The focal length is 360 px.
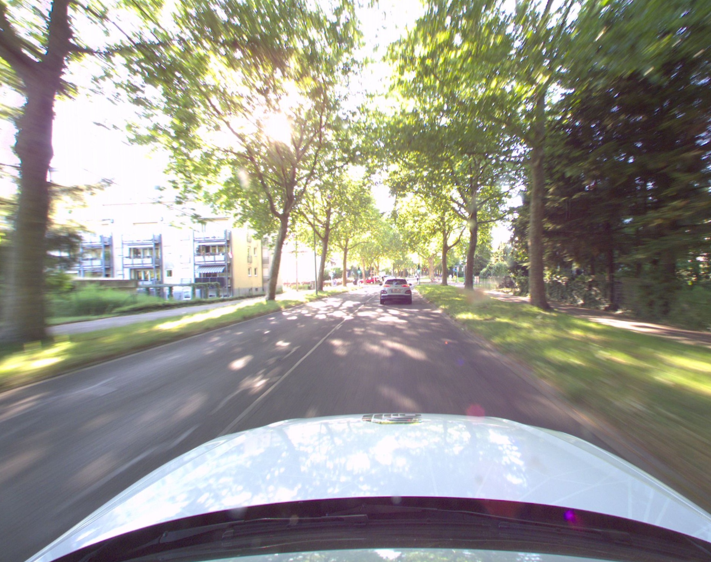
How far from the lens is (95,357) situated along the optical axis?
7324 millimetres

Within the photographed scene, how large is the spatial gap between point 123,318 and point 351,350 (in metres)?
15.9

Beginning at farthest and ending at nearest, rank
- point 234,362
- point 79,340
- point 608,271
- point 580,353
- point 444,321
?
point 608,271, point 444,321, point 79,340, point 234,362, point 580,353

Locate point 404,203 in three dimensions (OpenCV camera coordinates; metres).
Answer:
(4.72, -7.06, 33.20)

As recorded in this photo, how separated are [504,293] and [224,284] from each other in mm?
30485

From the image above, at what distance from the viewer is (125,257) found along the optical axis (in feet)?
146

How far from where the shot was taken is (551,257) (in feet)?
51.4

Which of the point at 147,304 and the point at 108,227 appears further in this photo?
the point at 108,227

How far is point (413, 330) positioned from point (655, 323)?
1022cm

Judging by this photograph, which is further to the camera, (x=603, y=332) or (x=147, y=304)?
(x=147, y=304)

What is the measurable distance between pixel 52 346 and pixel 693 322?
61.7 ft

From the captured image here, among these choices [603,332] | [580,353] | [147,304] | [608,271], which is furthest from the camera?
[147,304]

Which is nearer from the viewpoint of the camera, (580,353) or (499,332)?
(580,353)

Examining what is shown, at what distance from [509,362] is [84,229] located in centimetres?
1519

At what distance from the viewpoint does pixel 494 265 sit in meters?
72.6

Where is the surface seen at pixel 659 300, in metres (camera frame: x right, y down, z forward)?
(12.52, 0.79, 13.88)

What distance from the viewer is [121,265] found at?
45.0 m

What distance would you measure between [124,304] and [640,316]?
27.7 meters

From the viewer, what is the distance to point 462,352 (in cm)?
713

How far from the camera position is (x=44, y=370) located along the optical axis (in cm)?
639

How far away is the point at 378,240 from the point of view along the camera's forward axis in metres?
52.9

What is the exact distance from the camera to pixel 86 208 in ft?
48.4

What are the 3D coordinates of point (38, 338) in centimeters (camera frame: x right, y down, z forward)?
(-682, 122, 856)
